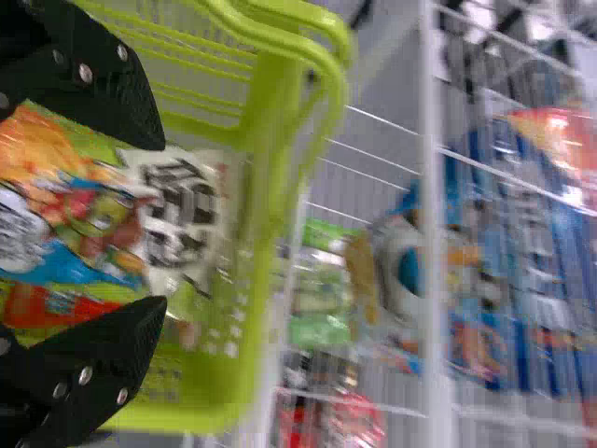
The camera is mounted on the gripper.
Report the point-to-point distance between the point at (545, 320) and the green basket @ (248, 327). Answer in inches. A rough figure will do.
10 inches
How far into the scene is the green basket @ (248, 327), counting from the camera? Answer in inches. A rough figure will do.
9 inches
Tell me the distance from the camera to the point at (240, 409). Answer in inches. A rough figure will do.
9 inches
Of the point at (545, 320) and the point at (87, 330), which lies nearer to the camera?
the point at (87, 330)
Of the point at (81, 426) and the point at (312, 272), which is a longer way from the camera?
the point at (312, 272)
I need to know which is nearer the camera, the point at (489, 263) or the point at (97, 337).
the point at (97, 337)
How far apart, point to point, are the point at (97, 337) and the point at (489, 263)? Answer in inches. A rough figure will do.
13 inches
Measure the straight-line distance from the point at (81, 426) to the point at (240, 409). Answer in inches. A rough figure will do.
5 inches
